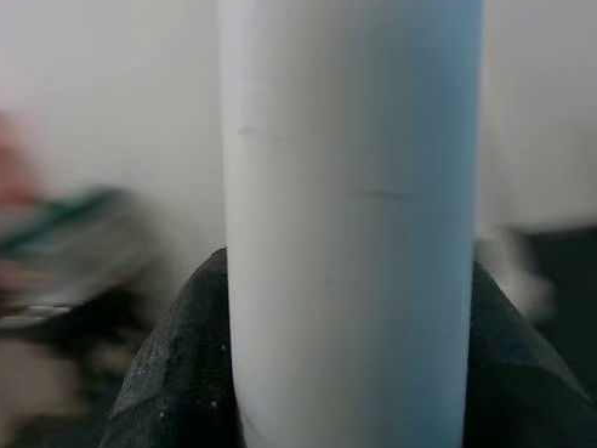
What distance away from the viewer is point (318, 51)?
2.11 inches

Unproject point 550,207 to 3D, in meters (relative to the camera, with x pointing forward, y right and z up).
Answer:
(0.839, 0.422, 0.028)

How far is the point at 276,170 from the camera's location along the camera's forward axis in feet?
0.180

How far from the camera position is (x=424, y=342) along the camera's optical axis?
5.6cm

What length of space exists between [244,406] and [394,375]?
0.018 metres

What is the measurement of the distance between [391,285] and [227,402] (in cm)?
2.5

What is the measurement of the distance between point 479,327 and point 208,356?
3.7cm

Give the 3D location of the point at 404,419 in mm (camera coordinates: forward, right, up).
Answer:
(56, 12, -22)

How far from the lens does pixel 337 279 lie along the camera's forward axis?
54 millimetres

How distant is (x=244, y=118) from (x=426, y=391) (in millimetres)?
37

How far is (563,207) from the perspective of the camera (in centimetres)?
83.5

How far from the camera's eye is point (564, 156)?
0.821m

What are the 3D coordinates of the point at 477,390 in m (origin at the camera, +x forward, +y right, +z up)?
(0.062, 0.022, -0.020)

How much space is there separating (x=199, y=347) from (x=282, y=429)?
0.050ft

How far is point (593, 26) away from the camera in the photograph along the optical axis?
794 millimetres

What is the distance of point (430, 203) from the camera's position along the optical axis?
0.055m

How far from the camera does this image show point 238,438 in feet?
0.202
